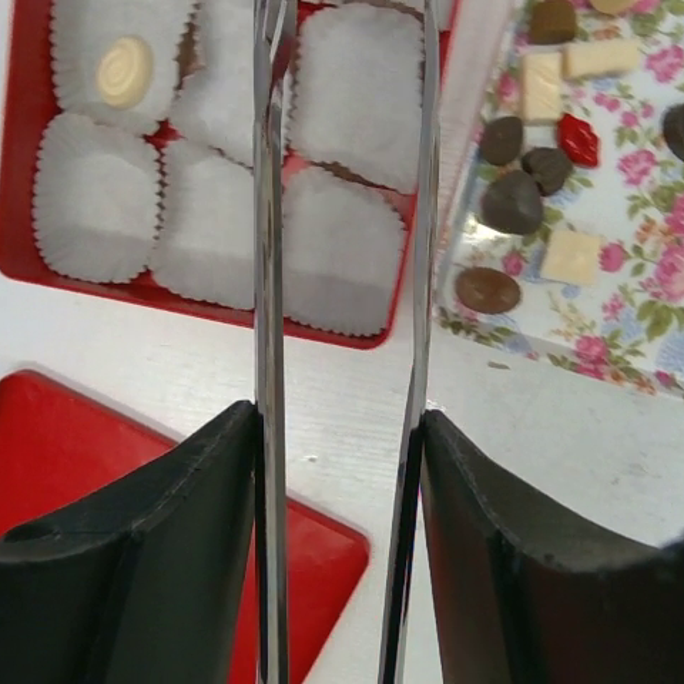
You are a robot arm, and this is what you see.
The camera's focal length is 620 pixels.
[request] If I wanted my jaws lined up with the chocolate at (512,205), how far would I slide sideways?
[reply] right: 82 mm
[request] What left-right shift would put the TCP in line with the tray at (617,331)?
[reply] right: 149 mm
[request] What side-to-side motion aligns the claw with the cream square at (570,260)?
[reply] right: 114 mm
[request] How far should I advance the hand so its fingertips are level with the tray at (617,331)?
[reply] 148 mm
